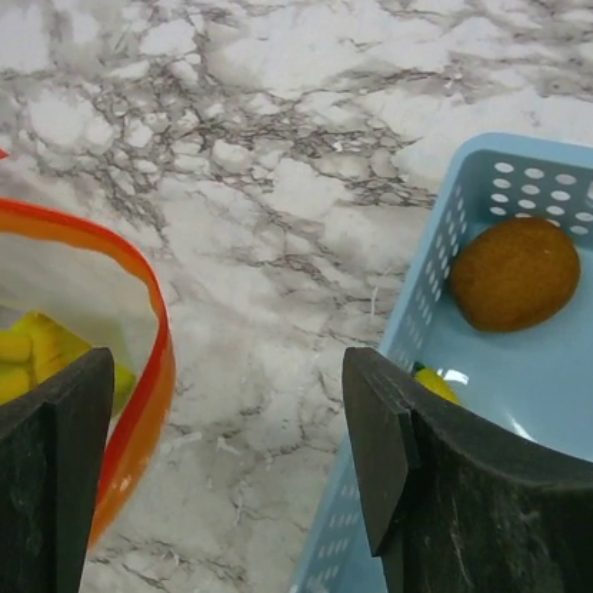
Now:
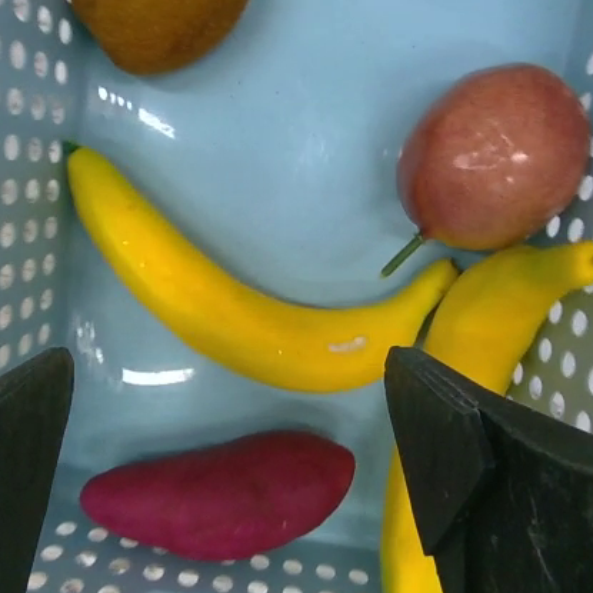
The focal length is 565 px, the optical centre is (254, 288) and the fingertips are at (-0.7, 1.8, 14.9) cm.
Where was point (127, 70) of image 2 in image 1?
[475, 326]
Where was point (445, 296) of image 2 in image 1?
out of view
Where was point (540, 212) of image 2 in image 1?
out of view
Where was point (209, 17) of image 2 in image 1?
[545, 305]
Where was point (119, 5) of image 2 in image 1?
[489, 286]
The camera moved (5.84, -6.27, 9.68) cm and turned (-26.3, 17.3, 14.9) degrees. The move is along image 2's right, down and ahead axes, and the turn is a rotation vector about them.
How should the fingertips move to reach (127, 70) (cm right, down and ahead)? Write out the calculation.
In image 1: (475, 326)
Lens distortion: small
With the camera's turn undone = (475, 326) rotated by (26.3, -17.3, -14.9) degrees = (272, 23)
Shift in x = 272 - 127 = 145 px
Pixels from centre = 272 - 254 = 18 px
Depth = (focal length * move right - pixels from centre * move ahead) / shift = (565 * 5.84 - 18 * 9.68) / 145 = (3299.6 - 174.24) / 145 = 3125.36 / 145 = 21.6 cm
Right of the camera = (x - centre x) * depth / focal length = (127 - 254) * 21.6 / 565 = -4.9 cm
Down from the camera = (y - centre y) * depth / focal length = (70 - 288) * 21.6 / 565 = -8.3 cm
From the fingertips = (right, down, depth) - fingertips = (-4.9, -8.3, 21.6) - (-0.7, 1.8, 14.9) = (-4.2, -10.1, 6.7) cm
Would closing now pinch that exact spot? no
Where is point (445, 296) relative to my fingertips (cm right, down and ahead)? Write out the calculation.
In image 1: out of view, so can't triangulate
Depth by eye: about 21.8 cm
Right of the camera = (x - centre x) * depth / focal length = (445 - 254) * 21.8 / 565 = 7.4 cm
Down from the camera = (y - centre y) * depth / focal length = (296 - 288) * 21.8 / 565 = 0.3 cm
From the fingertips = (right, down, depth) - fingertips = (7.4, 0.3, 21.8) - (-0.7, 1.8, 14.9) = (8.1, -1.5, 6.9) cm
Would closing now pinch that exact spot? no
